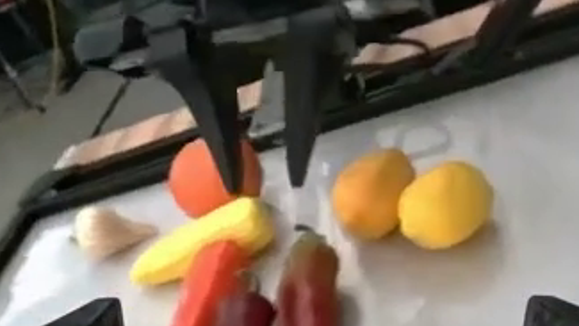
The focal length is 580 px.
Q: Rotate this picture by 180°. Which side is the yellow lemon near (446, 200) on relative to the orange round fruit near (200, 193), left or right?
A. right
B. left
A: B
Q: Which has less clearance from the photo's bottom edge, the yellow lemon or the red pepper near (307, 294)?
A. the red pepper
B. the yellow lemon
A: A
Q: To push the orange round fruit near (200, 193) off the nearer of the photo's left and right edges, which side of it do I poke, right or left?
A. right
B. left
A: A
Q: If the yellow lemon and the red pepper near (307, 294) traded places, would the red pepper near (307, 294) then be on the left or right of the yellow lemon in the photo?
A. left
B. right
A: B
